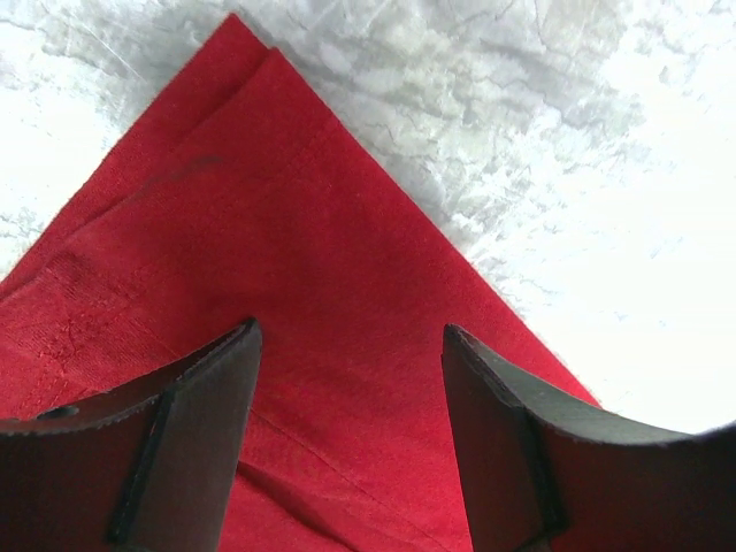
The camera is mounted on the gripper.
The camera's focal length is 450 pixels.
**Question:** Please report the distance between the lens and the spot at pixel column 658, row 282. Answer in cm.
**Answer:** Estimated at 19.6 centimeters.

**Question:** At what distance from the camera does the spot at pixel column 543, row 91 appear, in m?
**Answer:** It's roughly 0.142 meters from the lens.

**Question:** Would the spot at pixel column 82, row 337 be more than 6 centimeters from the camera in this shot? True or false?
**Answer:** true

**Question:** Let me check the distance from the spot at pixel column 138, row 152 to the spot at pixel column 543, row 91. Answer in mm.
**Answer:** ~122 millimeters

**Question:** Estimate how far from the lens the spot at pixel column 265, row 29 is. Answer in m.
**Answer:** Roughly 0.115 meters.

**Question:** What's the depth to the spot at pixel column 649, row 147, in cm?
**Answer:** The depth is 16.2 centimeters.

